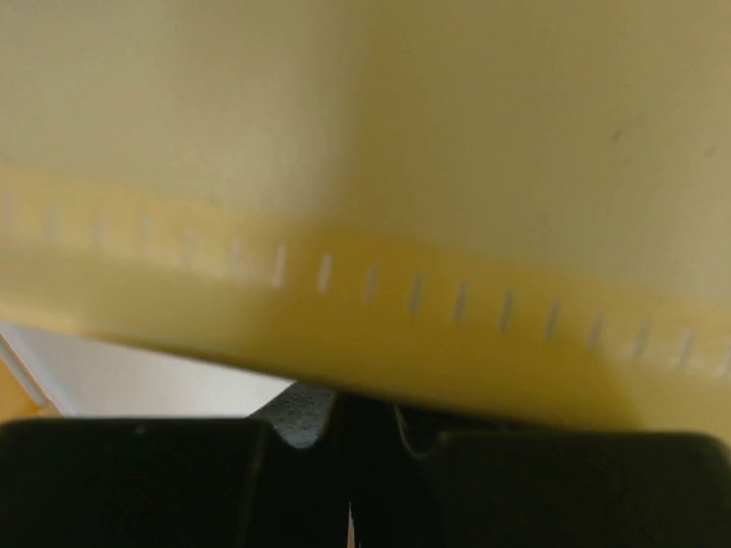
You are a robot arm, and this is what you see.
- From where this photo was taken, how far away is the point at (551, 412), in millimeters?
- 69 mm
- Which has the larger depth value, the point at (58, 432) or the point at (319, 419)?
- the point at (319, 419)
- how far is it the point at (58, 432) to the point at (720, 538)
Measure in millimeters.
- 44 mm
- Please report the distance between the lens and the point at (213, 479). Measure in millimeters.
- 37 mm
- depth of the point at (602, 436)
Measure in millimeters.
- 34 mm
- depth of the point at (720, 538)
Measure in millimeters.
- 30 mm
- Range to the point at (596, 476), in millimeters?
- 32 mm
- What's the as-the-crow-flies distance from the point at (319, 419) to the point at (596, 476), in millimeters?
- 54 mm
